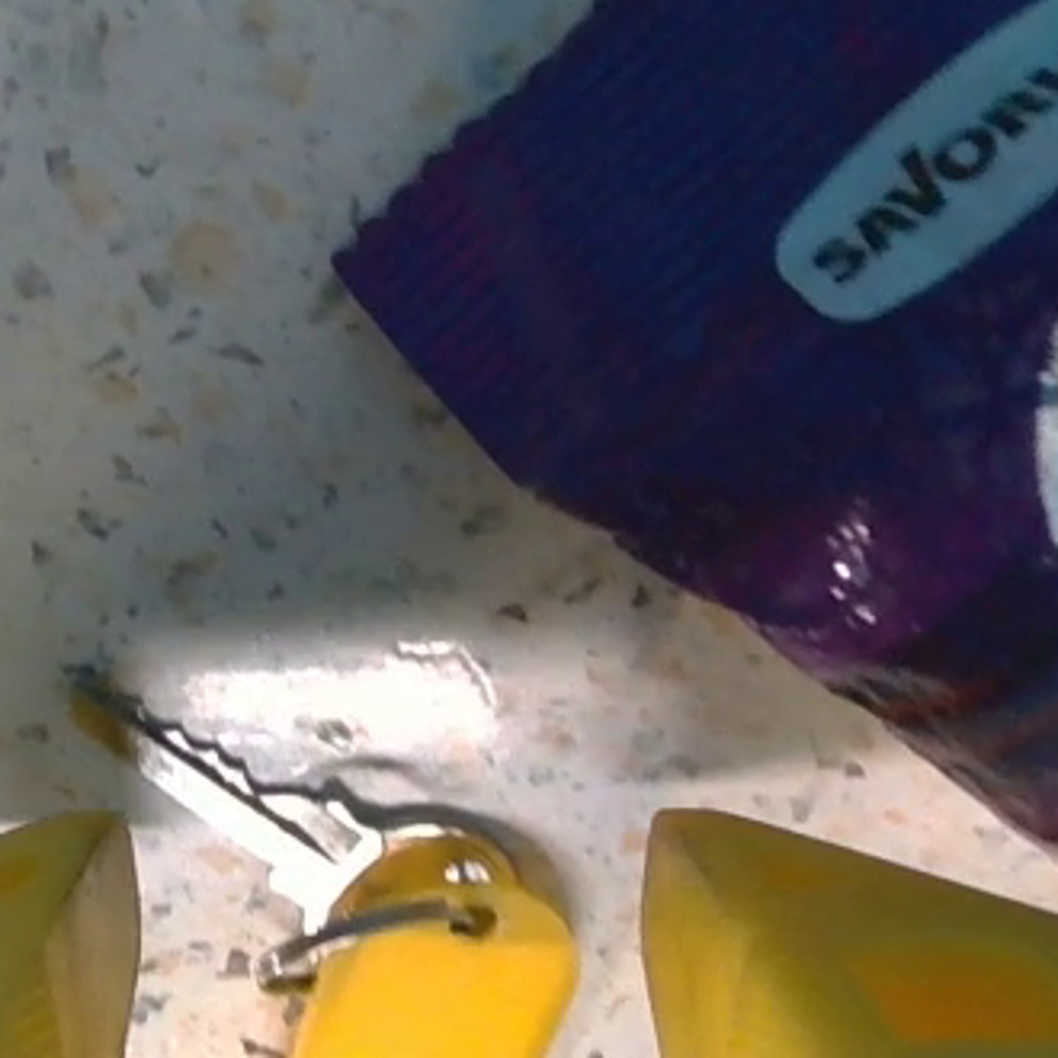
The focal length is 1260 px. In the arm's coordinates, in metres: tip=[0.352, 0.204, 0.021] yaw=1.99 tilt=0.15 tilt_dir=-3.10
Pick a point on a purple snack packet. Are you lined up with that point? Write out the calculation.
Purple snack packet: at (870, 277)
Spot straight below the gripper: (385, 806)
Error right in the picture ≈ 0.026 m
Error up in the picture ≈ 0.046 m
Picture right, in the arm's axes = (cos(yaw), sin(yaw)) = (cos(1.99), sin(1.99)) = (-0.407, 0.913)
Picture up, in the arm's axes = (-sin(yaw), cos(yaw)) = (-0.913, -0.407)
Move = error right × picture right + error up × picture up = 0.026 × (-0.407, 0.913) + 0.046 × (-0.913, -0.407) = (-0.053, 0.005) m
Target = tip + move = (0.352, 0.204) + (-0.053, 0.005) = (0.299, 0.209) m
Length of the move = √((-0.053)² + 0.005²) = 0.053 m
Lined up (within 0.02 m)? 0.053 ≥ 0.02, so no
